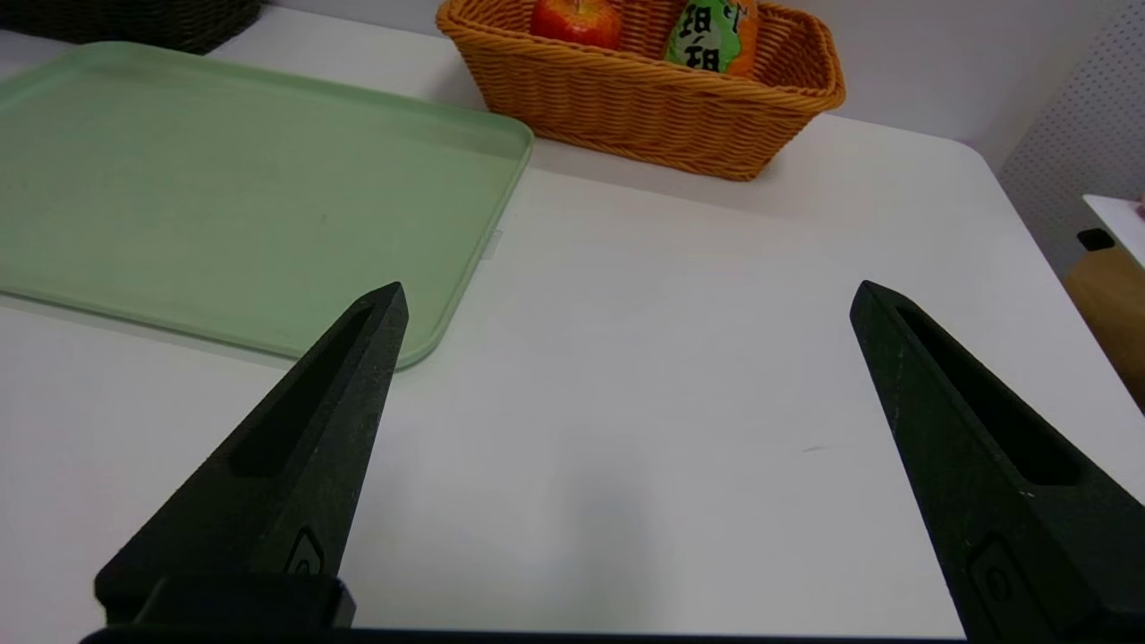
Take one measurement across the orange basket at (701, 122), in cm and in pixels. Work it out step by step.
Real span ≈ 26.4 cm
Edges: (475, 80), (844, 95)
Span in the image = √((844 - 475)² + (95 - 80)²) = 369 px
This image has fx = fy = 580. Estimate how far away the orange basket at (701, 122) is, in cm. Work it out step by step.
Distance = focal length · real span / span in the image = 580 · 26.4 / 369 = 41.5 cm
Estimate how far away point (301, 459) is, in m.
0.080
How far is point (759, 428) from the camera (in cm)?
29.4
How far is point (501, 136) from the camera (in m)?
0.458
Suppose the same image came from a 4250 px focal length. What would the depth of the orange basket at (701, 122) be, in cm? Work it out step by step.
Distance = focal length · real span / span in the image = 4250 · 26.4 / 369 = 304.1 cm
